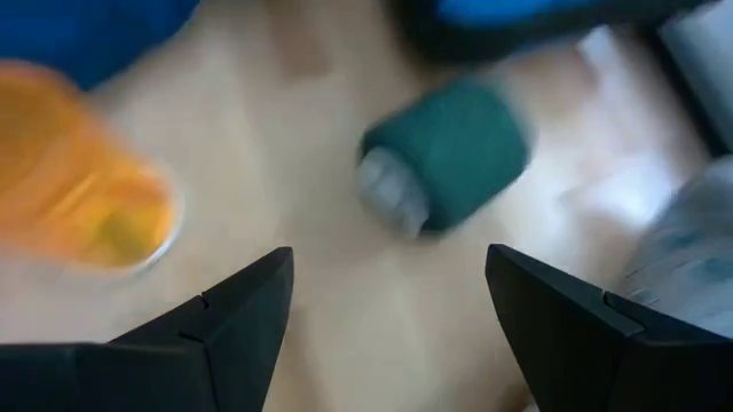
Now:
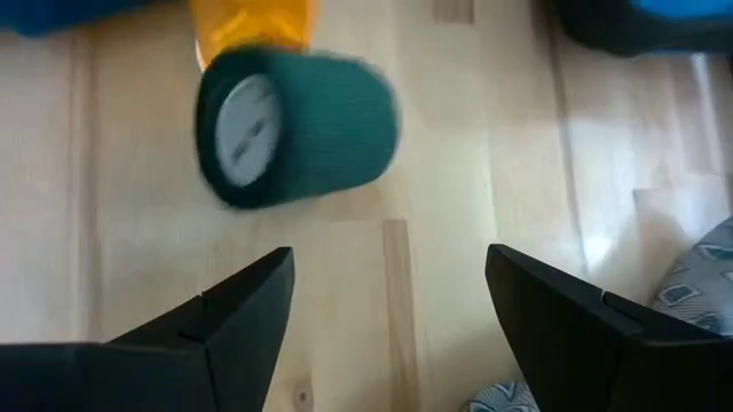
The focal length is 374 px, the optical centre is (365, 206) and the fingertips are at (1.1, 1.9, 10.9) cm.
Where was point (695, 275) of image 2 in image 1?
[654, 272]
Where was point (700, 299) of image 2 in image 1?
[663, 303]
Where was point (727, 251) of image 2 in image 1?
[680, 237]
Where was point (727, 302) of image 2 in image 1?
[687, 303]
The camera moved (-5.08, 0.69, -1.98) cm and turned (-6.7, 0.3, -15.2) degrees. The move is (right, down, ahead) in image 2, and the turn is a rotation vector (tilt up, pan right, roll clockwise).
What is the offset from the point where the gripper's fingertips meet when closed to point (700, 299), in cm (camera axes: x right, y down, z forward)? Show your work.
In image 1: (663, 303)
Lens distortion: small
Corrected for the turn = (663, 303) rotated by (6.7, -0.3, 15.2) degrees = (621, 329)
Parallax in x = 621 − 700 = -79 px
Pixels from centre = 621 − 365 = 256 px
Depth = (focal length × move right − pixels from centre × move ahead) / parallax = (374 × (-5.08) − 256 × (-1.98)) / (-79) = (-1899.92 − (-506.88)) / (-79) = -1393.04 / (-79) = 17.6 cm
Right of the camera ≈ 16.0 cm
Down from the camera ≈ 4.4 cm
From the fingertips = (right, down, depth) − fingertips = (16.0, 4.4, 17.6) − (1.1, 1.9, 10.9) = (14.9, 2.5, 6.7) cm
Between the fingers? no
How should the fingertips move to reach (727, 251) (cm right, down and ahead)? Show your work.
In image 1: (680, 237)
Lens distortion: small
Corrected for the turn = (680, 237) rotated by (6.7, -0.3, 15.2) degrees = (659, 273)
Parallax in x = 659 − 727 = -68 px
Pixels from centre = 659 − 365 = 294 px
Depth = (focal length × move right − pixels from centre × move ahead) / parallax = (374 × (-5.08) − 294 × (-1.98)) / (-68) = (-1899.92 − (-582.12)) / (-68) = -1317.8 / (-68) = 19.4 cm
Right of the camera ≈ 19.1 cm
Down from the camera ≈ 2.4 cm
From the fingertips = (right, down, depth) − fingertips = (19.1, 2.4, 19.4) − (1.1, 1.9, 10.9) = (18.0, 0.5, 8.5) cm
Between the fingers? no
